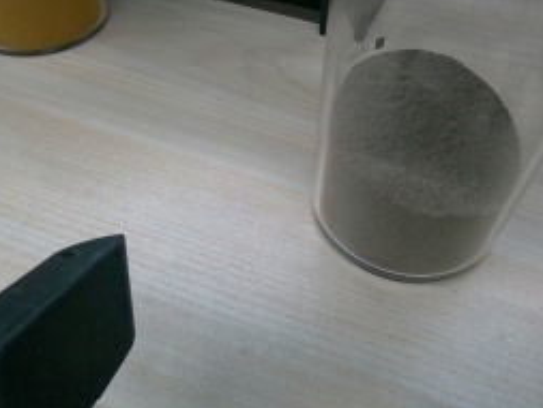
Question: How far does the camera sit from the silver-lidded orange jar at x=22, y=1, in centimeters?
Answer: Somewhere near 18.8 centimeters.

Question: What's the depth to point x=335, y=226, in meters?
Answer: Around 0.129 meters.

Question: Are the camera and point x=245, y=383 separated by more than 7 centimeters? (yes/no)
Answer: yes

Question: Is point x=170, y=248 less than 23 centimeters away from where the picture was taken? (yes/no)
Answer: yes

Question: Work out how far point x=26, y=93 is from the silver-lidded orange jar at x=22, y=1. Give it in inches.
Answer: roughly 1.4 inches

